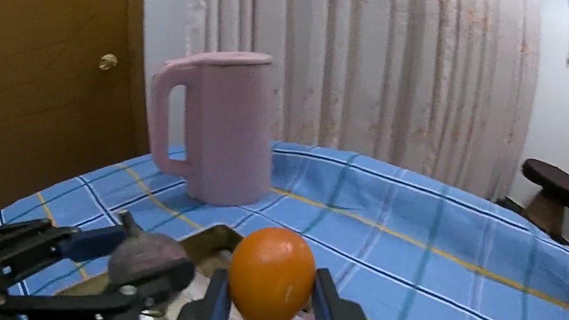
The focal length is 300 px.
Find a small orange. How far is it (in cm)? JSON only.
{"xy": [273, 264], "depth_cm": 10.5}
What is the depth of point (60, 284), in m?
0.261
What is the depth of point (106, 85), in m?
0.884
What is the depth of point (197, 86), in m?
0.364
